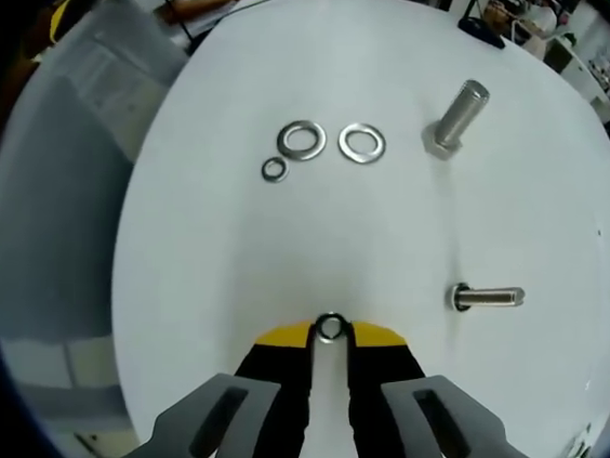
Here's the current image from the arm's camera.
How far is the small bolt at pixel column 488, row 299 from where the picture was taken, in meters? 0.086
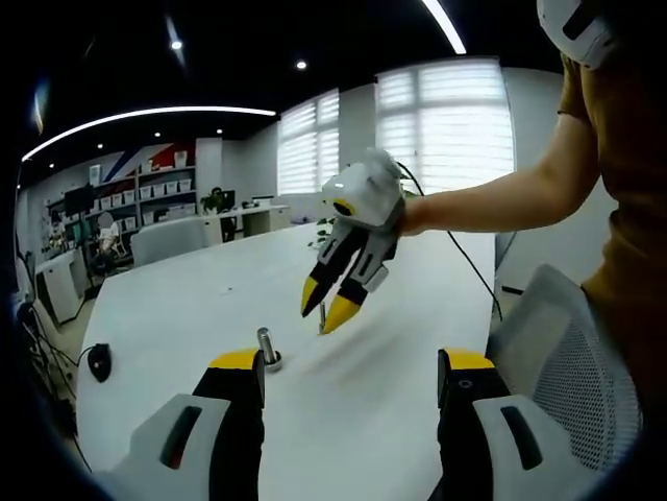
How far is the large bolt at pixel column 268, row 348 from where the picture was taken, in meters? 0.268
